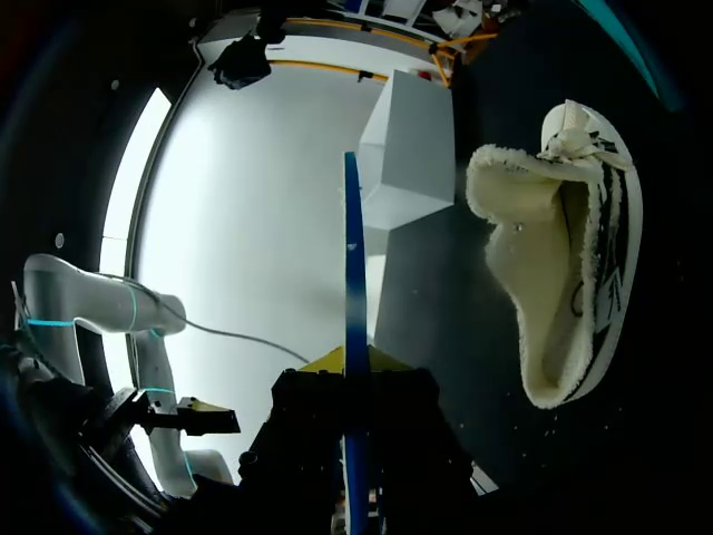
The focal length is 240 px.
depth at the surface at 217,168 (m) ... 1.45
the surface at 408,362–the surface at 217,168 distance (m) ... 1.79
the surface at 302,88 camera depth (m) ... 1.54
